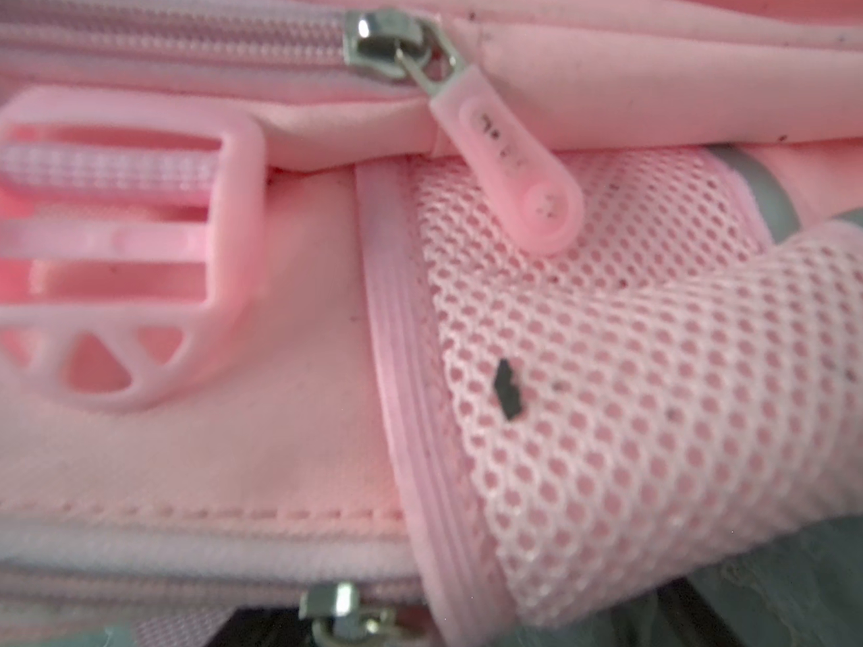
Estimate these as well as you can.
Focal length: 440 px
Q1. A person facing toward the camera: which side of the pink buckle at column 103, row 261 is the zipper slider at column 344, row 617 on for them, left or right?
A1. left

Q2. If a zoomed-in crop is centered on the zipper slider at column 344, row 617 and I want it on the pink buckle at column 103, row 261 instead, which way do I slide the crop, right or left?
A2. left

